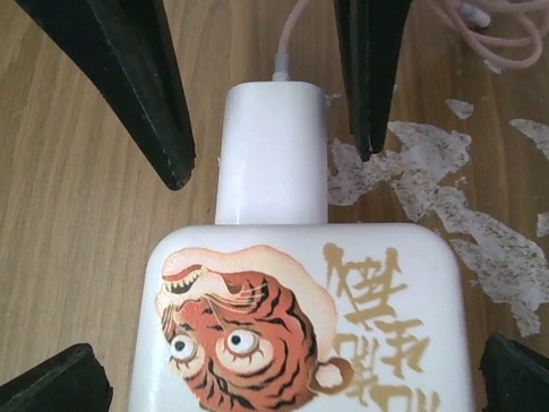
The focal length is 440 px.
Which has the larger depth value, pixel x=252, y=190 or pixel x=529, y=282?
Pixel x=529, y=282
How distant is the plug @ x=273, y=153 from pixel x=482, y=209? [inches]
4.0 inches
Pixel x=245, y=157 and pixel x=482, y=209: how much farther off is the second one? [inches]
2.4 inches
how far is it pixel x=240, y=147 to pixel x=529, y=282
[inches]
4.6 inches
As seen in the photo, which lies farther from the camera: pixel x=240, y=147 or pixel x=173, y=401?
Pixel x=240, y=147
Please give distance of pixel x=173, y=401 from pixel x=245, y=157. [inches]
2.1 inches
